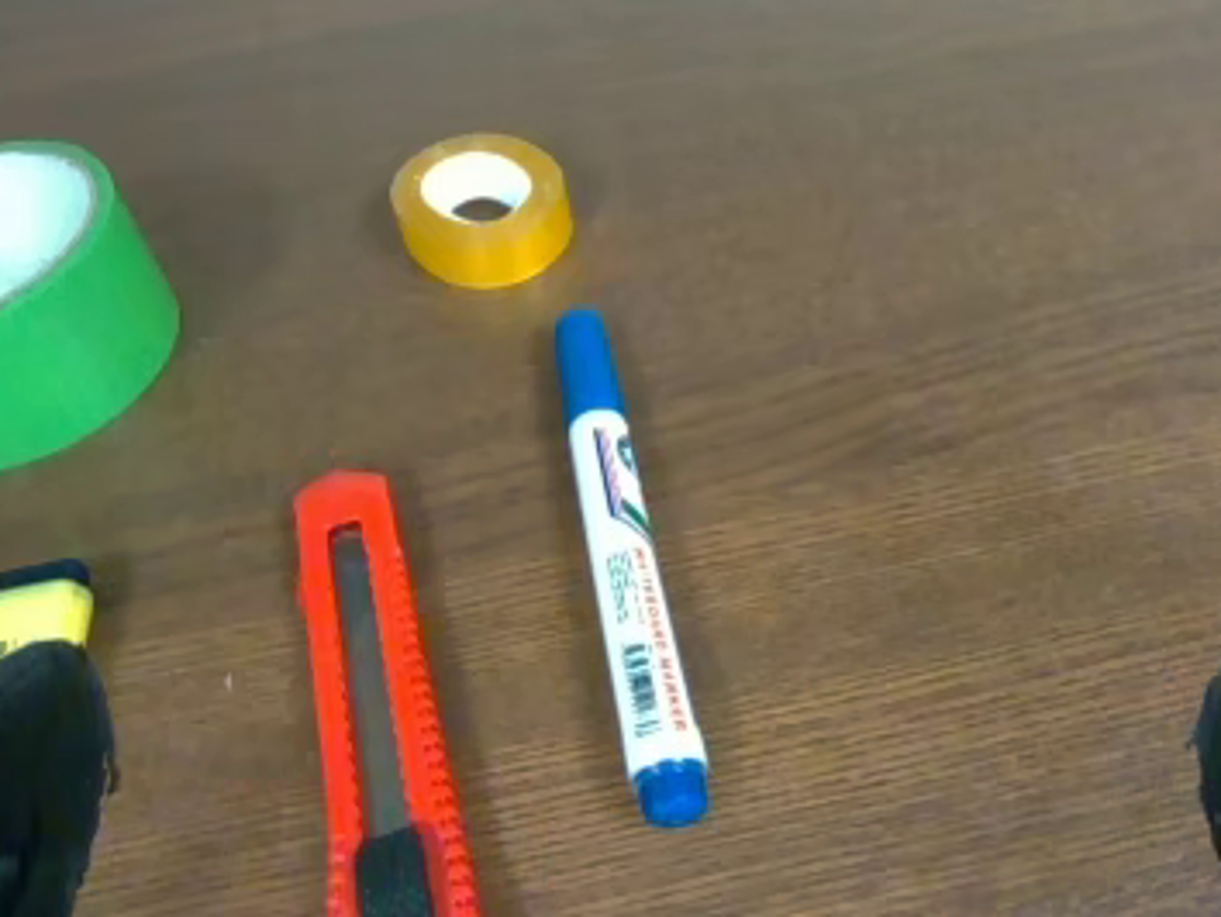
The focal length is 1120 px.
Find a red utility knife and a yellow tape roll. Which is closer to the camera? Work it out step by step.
Red utility knife: pixel (401, 867), depth ≈ 20.9 cm
Yellow tape roll: pixel (477, 191), depth ≈ 36.4 cm
Depths: 20.9 < 36.4
Closer to the camera: red utility knife
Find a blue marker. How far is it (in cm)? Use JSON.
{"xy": [660, 742], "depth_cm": 21.6}
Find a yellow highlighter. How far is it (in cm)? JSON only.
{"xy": [32, 608], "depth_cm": 25.8}
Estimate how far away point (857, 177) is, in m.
0.361
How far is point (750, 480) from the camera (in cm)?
28.0
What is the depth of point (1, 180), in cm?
33.4
